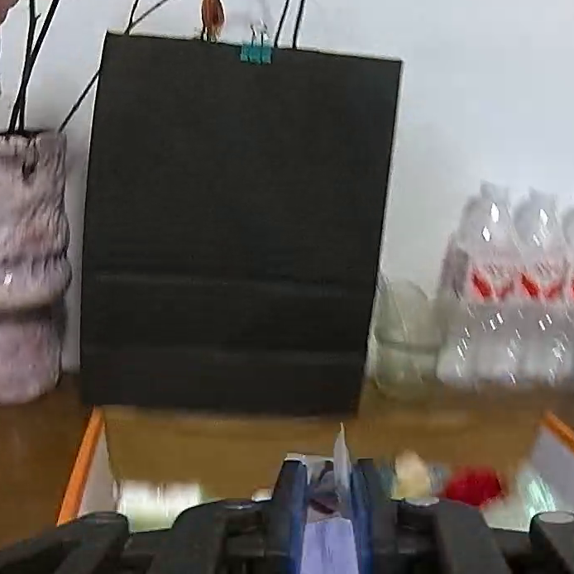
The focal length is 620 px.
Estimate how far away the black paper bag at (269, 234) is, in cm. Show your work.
True size ~ 25.3 cm
Edge pixels: (84, 216), (381, 246)
Size in pixels = sqrt((381 - 84)**2 + (246 - 216)**2) = 299 px
Depth = focal length * true size / size in pixels = 620 * 25.3 / 299 = 52.5 cm
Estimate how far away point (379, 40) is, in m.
0.583
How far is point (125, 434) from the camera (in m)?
0.389
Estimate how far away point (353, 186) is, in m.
0.512
